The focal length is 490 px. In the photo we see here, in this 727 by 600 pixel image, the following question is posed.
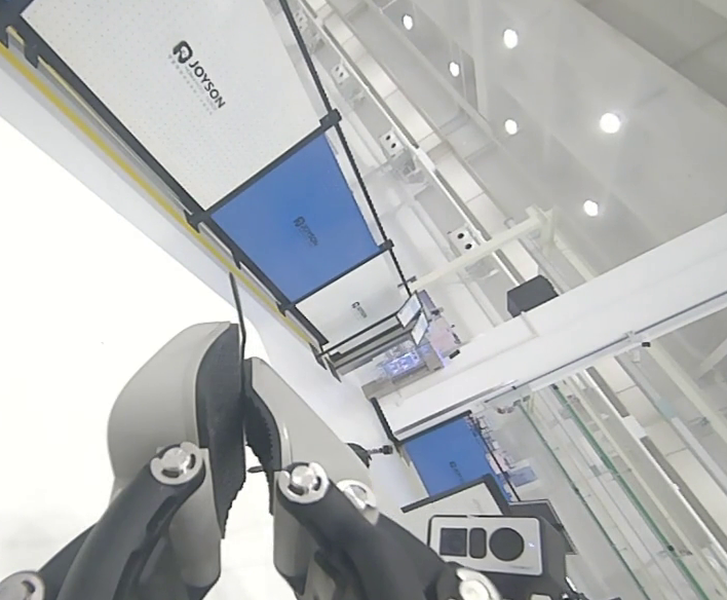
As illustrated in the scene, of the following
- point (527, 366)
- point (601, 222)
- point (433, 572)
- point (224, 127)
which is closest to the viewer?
point (433, 572)

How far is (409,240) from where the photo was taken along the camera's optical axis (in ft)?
17.256

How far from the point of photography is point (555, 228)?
16.895 feet

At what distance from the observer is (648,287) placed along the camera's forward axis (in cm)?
361.6

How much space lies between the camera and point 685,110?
405.0 cm

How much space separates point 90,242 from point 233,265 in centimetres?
275.1

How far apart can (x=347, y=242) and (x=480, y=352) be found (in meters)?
1.494

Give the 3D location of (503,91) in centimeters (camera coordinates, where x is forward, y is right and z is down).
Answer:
(534.2, 127.5, -199.9)

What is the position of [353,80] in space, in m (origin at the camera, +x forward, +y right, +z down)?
(5.793, -0.175, -2.477)

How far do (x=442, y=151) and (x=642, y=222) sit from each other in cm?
215.2

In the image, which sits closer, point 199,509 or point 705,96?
point 199,509

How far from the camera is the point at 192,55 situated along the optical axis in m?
2.088

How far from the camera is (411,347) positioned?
4.115 m

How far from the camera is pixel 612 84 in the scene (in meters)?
4.412

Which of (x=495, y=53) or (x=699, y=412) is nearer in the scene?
(x=699, y=412)

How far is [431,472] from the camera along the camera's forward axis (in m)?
4.053

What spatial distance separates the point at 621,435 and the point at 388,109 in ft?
13.525

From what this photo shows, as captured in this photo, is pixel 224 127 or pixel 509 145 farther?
pixel 509 145

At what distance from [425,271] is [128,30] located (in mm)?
3640

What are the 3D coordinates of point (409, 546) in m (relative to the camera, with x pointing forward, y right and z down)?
(0.081, 0.008, 0.043)

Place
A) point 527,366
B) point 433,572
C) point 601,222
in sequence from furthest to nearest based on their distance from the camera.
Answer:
point 601,222 → point 527,366 → point 433,572

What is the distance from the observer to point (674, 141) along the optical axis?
417.8 cm

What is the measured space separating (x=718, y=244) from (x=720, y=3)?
1414 mm
